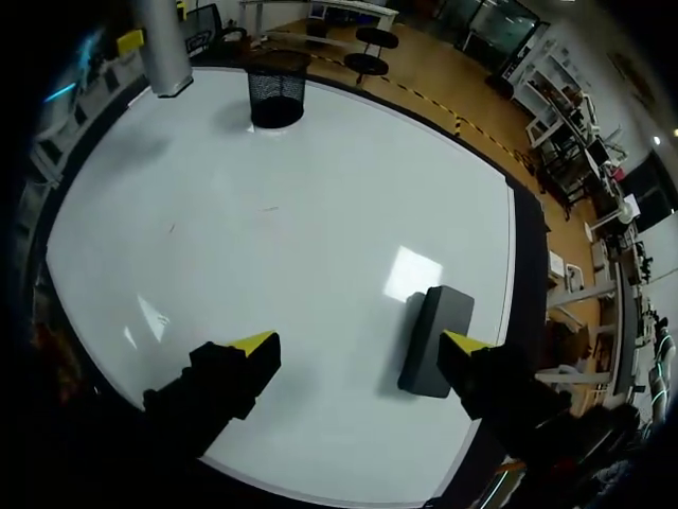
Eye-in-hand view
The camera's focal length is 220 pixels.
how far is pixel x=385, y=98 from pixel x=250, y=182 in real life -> around 74.0 in
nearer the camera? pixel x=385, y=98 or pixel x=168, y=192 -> pixel x=168, y=192
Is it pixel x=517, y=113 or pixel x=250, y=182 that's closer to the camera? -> pixel x=250, y=182
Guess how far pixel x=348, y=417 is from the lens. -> around 7.1 in
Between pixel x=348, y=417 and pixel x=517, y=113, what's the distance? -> around 175.2 in
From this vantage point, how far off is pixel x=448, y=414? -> around 7.8 in
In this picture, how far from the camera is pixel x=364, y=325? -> around 8.5 in
